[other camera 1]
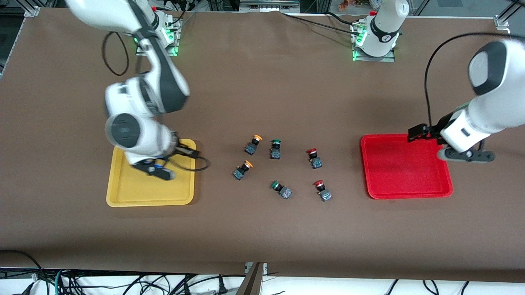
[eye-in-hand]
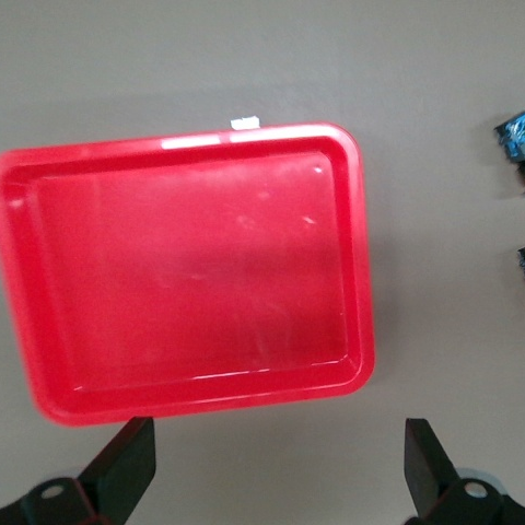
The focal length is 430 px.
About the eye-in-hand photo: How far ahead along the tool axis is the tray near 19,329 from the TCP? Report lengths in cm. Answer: 22.7 cm.
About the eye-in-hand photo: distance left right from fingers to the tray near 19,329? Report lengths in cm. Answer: Left 25.8 cm.
